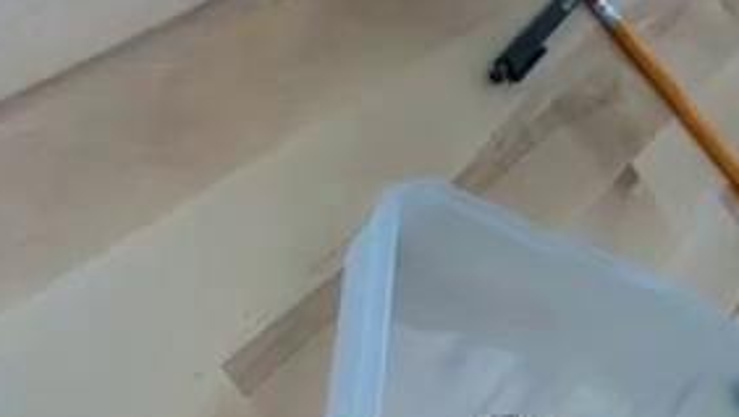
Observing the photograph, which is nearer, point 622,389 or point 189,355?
point 189,355

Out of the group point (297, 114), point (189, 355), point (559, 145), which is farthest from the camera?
point (559, 145)

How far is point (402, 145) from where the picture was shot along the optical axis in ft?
1.064

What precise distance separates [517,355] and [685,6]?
288mm

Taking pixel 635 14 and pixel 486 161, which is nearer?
pixel 486 161

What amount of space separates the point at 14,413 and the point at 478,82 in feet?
0.746

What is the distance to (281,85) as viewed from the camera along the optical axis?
1.012 feet

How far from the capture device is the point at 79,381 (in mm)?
225

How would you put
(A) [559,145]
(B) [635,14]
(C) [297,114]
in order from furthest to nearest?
(B) [635,14] → (A) [559,145] → (C) [297,114]

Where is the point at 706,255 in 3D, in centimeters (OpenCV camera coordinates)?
(16.3, 2.2, 39.8)

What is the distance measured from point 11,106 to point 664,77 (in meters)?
0.315

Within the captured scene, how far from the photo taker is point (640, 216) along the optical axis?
0.383 meters

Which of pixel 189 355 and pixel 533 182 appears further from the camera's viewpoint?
pixel 533 182

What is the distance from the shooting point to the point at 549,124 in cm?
37.8

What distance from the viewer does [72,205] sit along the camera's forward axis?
248 millimetres

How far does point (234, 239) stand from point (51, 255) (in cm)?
5.4

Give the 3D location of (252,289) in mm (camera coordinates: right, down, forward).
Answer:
(-35, 25, 264)

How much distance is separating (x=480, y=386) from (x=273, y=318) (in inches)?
3.04

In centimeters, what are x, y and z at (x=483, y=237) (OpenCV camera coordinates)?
(3.9, 1.0, 28.5)

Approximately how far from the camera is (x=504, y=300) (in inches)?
12.15

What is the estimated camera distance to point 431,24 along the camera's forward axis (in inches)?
14.42

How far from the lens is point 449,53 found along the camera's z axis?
0.364m

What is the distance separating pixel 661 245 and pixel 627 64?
10.4 cm
